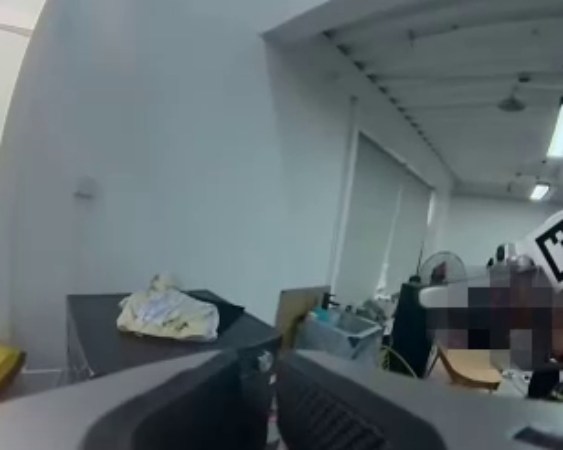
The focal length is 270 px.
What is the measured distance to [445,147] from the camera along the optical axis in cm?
382.9

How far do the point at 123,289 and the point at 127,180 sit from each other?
515mm

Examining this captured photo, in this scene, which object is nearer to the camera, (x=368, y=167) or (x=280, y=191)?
(x=280, y=191)

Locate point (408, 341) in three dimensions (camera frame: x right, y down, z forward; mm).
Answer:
(1311, 1180, 2609)

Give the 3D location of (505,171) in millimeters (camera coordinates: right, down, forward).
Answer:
(3846, -898, 4048)

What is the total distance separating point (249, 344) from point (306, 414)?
2.438ft

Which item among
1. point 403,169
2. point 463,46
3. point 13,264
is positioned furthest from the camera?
point 403,169

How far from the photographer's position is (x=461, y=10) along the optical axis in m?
1.30

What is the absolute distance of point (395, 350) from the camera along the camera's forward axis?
2664 mm

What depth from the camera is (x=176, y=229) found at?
1.32m

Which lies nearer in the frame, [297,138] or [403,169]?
[297,138]

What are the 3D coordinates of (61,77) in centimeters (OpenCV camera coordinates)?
(-88.9, -61.1, 83.8)

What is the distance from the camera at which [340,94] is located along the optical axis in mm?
2288

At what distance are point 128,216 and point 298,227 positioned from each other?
4.019 feet

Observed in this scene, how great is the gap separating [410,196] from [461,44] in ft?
9.55

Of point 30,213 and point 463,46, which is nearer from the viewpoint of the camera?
point 30,213

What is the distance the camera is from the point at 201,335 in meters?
0.72

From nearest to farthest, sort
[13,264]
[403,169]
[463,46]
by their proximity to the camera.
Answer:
[13,264] < [463,46] < [403,169]

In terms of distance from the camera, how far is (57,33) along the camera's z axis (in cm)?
78.0

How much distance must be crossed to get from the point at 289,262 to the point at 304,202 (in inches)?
18.15

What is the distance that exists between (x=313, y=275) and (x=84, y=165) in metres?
1.82

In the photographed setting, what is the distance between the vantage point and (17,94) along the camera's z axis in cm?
72.4

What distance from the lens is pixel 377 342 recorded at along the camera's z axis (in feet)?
6.71
